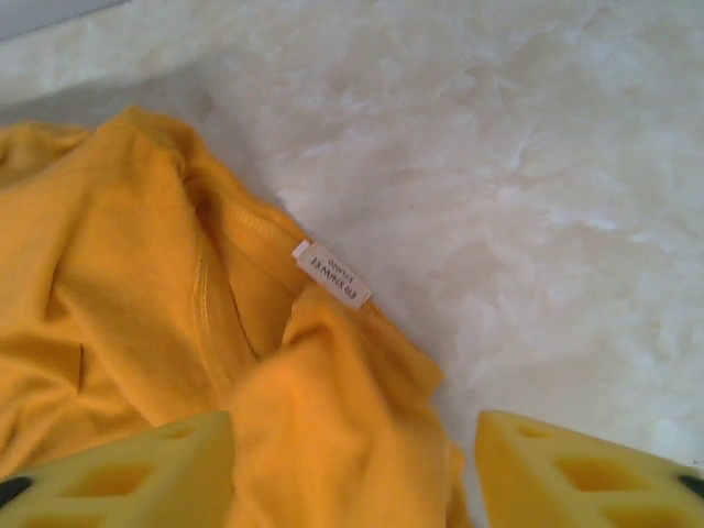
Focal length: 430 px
- If the centre marker had to be moved to sit on the collar, should the marker go right or left?
- Left
- Should someone push the collar leftward, as the camera sees it, to bring it within the gripper's reach?
- No
